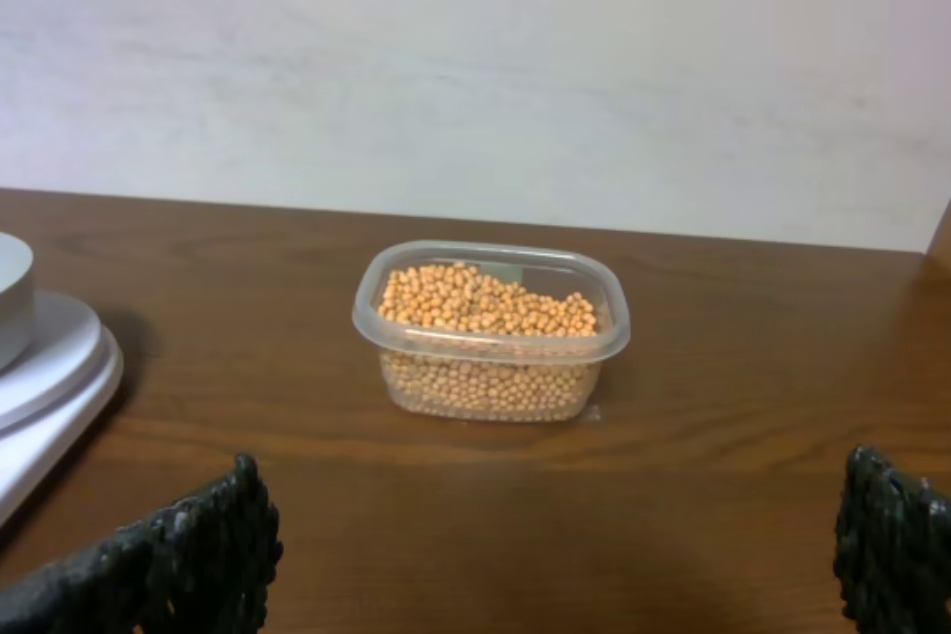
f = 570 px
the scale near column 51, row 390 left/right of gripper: left
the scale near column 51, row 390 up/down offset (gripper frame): down by 0.08 meters
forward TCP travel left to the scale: 0.17 meters
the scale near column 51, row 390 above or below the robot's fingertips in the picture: above
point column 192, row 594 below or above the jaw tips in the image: below
